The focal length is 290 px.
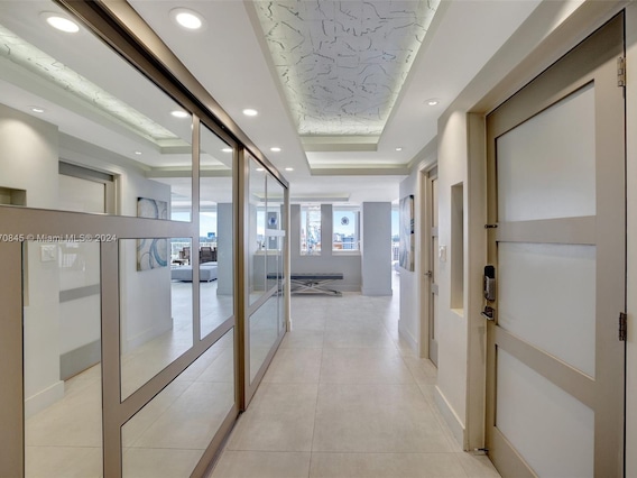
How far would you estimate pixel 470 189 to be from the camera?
1.93 m

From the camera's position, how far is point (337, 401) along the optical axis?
2672 millimetres

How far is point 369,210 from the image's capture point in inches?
297

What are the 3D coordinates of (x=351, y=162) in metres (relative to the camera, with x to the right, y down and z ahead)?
(0.49, -1.11, 4.16)

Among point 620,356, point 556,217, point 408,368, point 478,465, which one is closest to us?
point 620,356

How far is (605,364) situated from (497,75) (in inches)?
58.5

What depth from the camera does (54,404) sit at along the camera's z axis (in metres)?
0.97

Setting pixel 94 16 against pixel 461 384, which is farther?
pixel 461 384

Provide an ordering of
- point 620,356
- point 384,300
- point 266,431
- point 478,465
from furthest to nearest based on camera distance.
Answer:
point 384,300
point 266,431
point 478,465
point 620,356

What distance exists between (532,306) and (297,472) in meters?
1.76

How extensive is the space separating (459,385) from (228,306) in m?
1.92

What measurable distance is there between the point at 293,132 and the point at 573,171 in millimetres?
2054

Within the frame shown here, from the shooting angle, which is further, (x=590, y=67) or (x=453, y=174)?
(x=453, y=174)

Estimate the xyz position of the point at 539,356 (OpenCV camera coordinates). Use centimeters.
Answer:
(116, 61, 145)

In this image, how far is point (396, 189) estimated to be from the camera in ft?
18.9

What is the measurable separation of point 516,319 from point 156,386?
6.59 feet

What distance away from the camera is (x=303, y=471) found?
1.89m

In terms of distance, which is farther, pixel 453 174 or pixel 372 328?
pixel 372 328

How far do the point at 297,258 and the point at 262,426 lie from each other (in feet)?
20.4

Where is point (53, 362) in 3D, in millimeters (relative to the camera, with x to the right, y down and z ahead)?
(-834, 392, 959)

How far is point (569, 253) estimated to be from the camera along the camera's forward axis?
128 centimetres

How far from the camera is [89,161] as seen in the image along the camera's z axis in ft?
3.59

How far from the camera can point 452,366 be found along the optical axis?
222 cm
